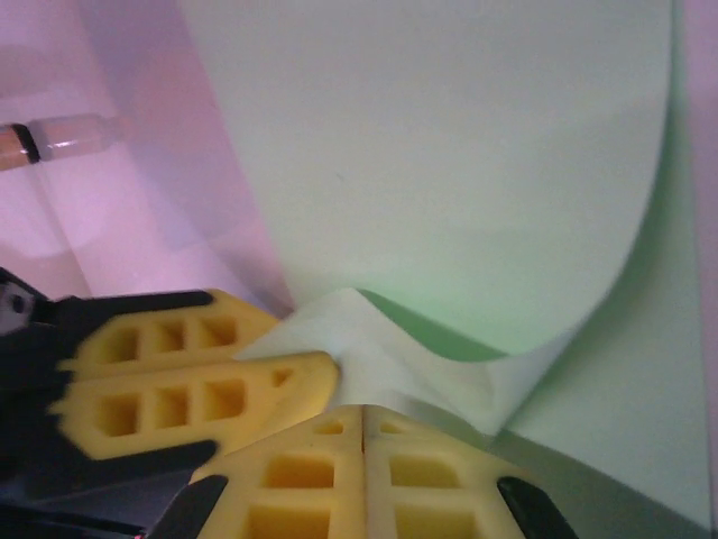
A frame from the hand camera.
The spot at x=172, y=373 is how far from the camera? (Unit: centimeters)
10.6 cm
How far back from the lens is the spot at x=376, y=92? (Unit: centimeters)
7.6 cm
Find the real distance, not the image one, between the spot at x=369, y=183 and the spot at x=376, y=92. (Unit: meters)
0.017 m
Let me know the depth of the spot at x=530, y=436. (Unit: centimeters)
7.9 cm
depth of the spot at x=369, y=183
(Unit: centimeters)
8.6 cm
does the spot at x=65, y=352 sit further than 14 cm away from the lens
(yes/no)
No
